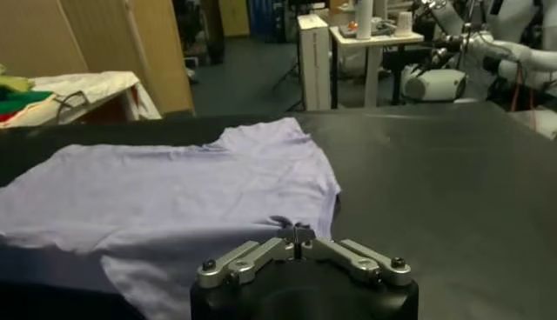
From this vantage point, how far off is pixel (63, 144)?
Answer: I'd estimate 57.6 centimetres.
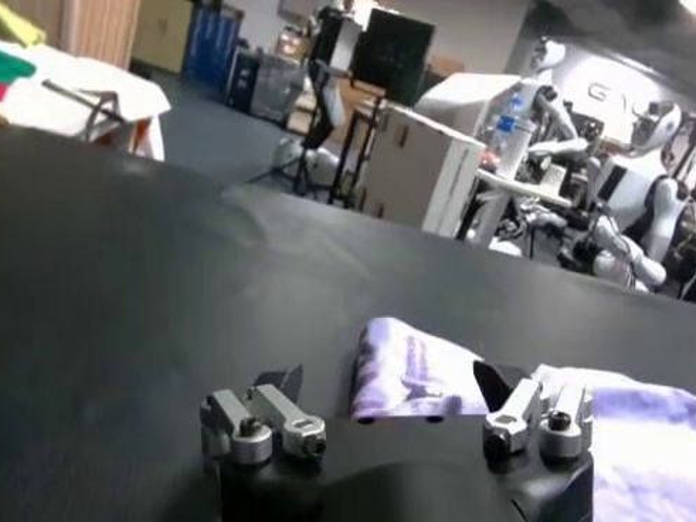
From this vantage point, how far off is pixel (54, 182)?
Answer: I'd estimate 39.9 centimetres.
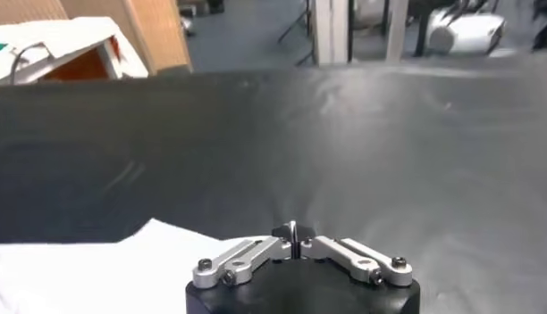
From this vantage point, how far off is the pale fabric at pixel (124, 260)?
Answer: I'd estimate 23.6 centimetres.
